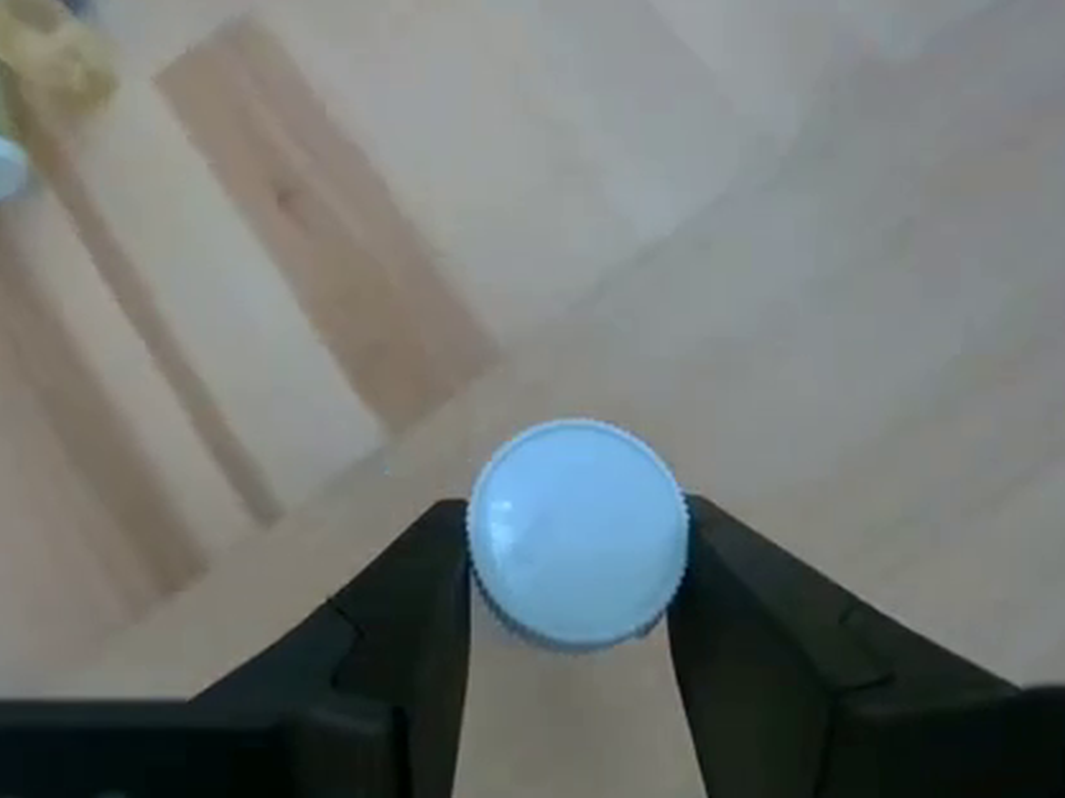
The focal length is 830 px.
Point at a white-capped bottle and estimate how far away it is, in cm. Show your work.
Pixel: (577, 536)
Edge pixels: (578, 419), (578, 648)
Apparent size = 648 - 419 = 229 px
Actual size ≈ 2.6 cm
Distance from the camera = focal length × actual size / apparent size = 830 × 2.6 / 229 = 9.4 cm
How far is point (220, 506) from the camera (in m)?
0.23
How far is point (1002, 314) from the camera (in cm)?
17.5
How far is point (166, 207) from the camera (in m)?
0.24
